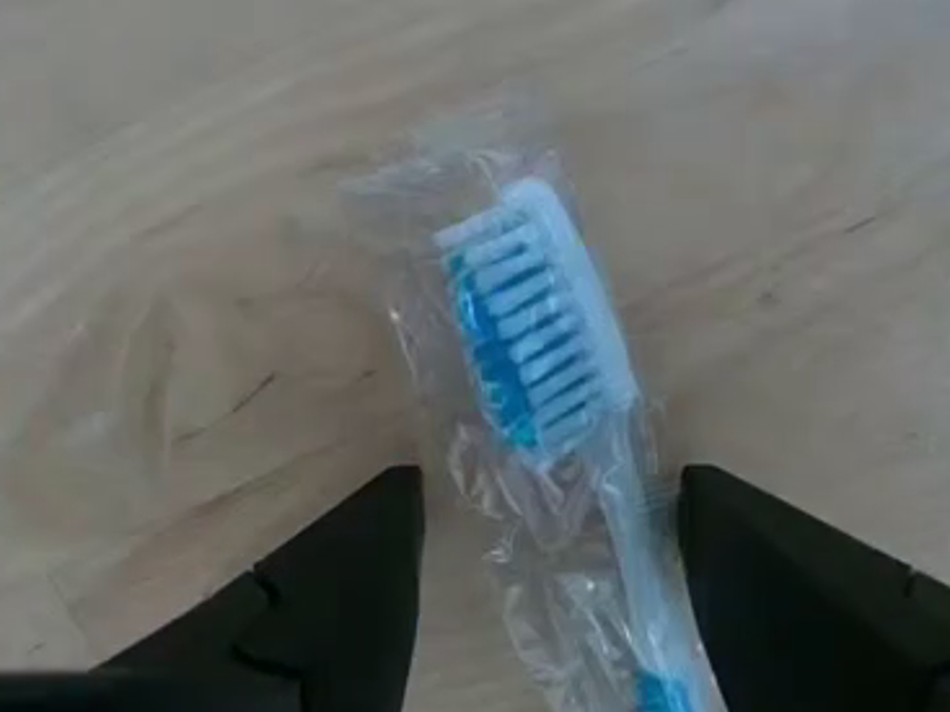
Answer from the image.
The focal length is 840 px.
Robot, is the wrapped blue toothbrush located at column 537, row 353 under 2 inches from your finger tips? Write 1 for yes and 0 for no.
1
